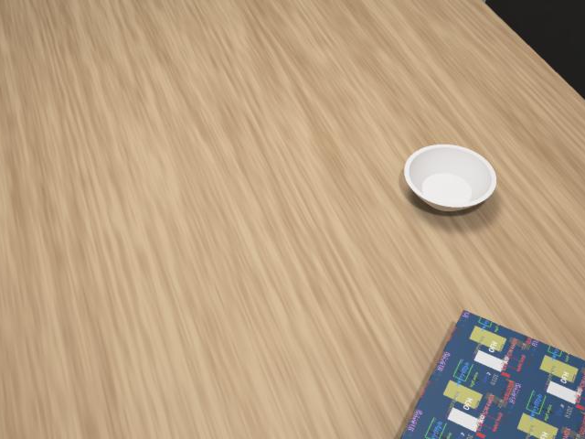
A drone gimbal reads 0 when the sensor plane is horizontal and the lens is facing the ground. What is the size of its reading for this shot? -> 43 deg
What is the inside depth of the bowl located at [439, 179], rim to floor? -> 2.1 cm
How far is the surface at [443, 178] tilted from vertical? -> 90 deg
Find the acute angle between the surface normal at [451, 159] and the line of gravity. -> 53 deg
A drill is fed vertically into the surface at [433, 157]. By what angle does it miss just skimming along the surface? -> 36 deg
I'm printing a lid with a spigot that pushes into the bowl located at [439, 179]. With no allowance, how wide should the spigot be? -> 7.9 cm
